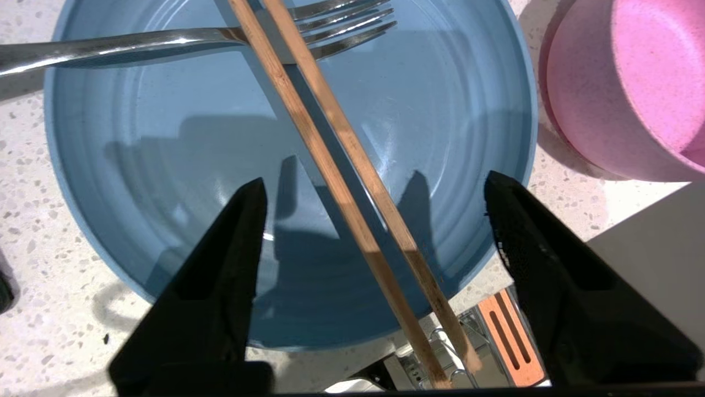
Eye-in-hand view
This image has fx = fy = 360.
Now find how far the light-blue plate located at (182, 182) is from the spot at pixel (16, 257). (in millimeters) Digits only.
83
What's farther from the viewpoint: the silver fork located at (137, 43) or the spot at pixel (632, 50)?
spot at pixel (632, 50)
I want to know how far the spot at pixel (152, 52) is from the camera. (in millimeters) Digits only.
172
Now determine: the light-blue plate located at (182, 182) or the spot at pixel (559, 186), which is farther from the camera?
spot at pixel (559, 186)
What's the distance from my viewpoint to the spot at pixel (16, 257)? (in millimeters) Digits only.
167
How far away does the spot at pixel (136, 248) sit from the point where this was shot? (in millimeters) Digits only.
153
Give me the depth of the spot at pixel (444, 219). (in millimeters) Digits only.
176
